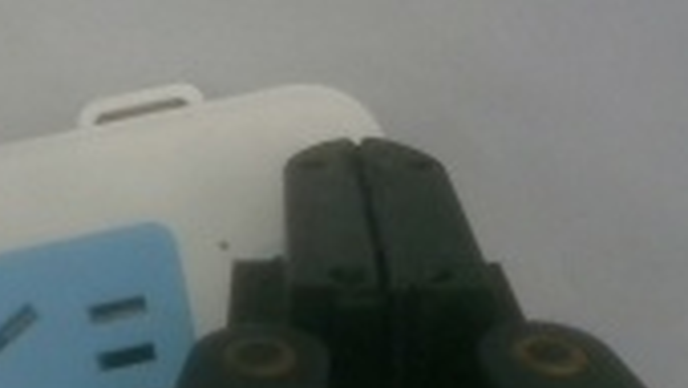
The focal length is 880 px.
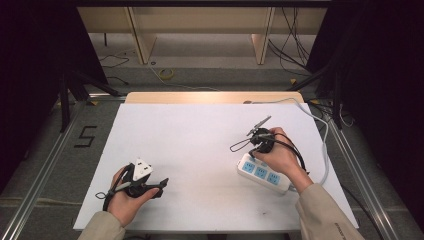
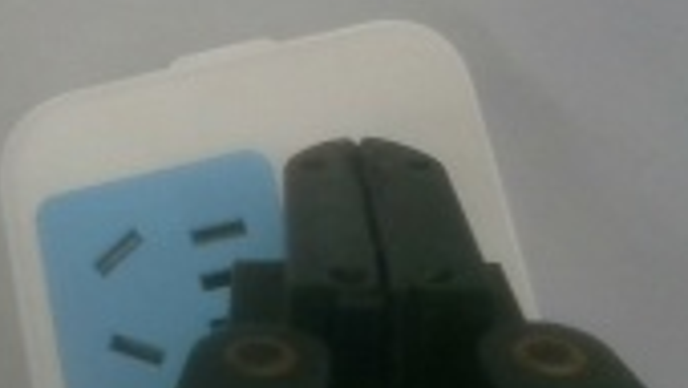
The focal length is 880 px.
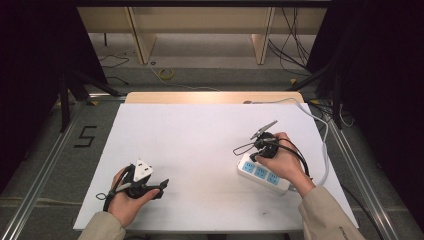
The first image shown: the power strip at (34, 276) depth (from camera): 116mm.
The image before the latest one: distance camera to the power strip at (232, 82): 126mm.
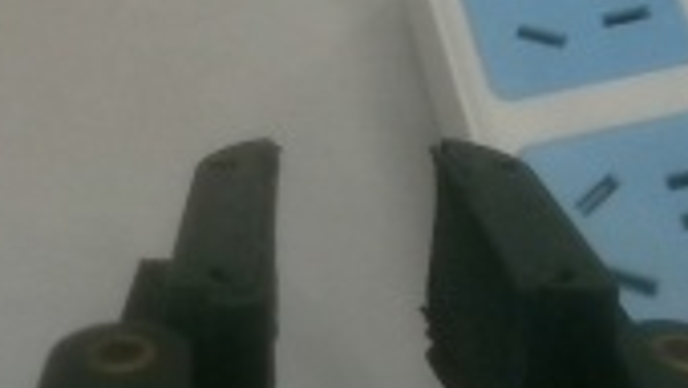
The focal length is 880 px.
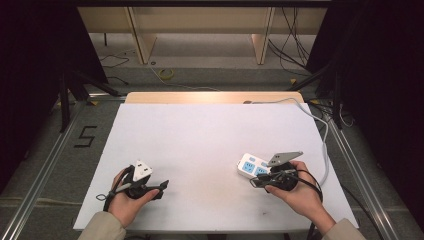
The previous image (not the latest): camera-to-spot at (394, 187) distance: 168mm.
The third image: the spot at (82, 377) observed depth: 119mm.
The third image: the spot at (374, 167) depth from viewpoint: 108mm.
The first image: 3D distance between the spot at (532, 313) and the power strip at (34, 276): 82mm.
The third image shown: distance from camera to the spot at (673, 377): 153mm.
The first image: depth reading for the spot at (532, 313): 152mm.
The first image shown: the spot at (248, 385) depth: 70mm.
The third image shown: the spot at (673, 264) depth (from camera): 156mm.
